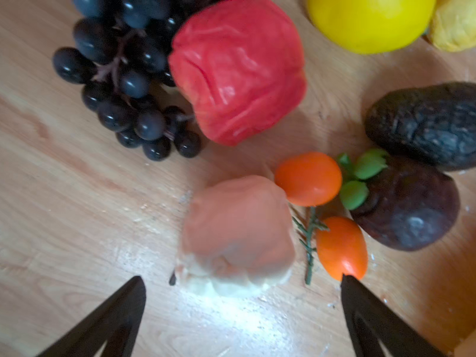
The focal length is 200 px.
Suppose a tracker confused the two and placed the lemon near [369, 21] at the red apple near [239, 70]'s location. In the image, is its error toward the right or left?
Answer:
left
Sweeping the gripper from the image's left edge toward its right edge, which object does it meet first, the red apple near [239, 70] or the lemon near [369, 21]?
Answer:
the red apple
